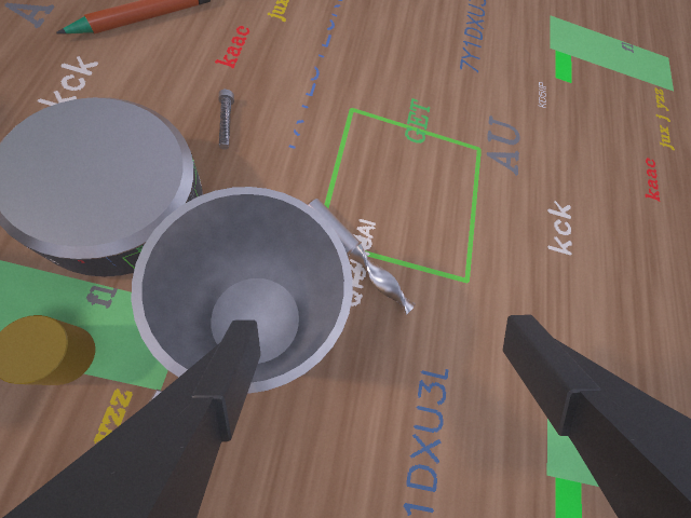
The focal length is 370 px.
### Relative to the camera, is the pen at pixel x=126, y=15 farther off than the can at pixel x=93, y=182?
Yes.

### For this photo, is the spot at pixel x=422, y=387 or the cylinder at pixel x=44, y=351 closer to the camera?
The cylinder at pixel x=44, y=351.

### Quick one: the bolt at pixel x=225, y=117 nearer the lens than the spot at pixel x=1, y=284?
No.

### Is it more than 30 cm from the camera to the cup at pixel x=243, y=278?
No.

